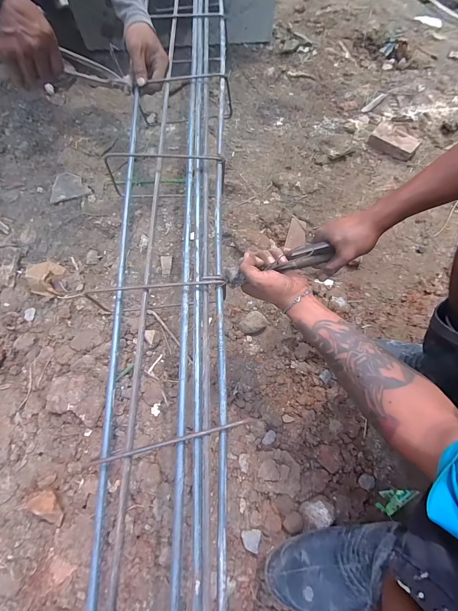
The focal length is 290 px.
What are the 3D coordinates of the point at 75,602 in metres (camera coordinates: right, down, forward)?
(-0.230, 0.445, 0.445)

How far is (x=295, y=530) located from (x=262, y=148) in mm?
872

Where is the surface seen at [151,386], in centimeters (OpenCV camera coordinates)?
(-15.3, 16.1, 58.6)

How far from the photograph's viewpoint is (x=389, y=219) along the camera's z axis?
40.1cm

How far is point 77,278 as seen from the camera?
676 millimetres

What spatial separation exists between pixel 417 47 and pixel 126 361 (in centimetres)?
138.3

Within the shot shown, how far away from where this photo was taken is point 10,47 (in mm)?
457

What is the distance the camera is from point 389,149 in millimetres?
803

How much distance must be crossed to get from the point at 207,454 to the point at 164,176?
69.9 cm

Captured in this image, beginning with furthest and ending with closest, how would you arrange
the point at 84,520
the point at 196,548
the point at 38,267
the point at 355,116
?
1. the point at 355,116
2. the point at 38,267
3. the point at 84,520
4. the point at 196,548

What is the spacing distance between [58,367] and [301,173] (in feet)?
2.386

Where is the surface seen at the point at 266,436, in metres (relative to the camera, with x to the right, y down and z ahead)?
(0.070, 0.247, 0.556)

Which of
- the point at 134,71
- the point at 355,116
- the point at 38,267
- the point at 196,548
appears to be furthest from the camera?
the point at 355,116

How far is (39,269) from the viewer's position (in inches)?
25.45

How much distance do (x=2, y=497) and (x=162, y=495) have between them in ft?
0.874

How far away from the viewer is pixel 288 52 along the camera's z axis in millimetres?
962

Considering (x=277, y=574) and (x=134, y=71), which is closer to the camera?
(x=277, y=574)

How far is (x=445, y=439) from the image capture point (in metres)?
0.265

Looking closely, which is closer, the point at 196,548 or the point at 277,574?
the point at 196,548

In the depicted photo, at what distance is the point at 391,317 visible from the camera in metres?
0.616

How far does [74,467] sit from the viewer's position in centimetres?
51.3

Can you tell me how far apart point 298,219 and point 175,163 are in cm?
37.0

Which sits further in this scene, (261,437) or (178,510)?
(261,437)
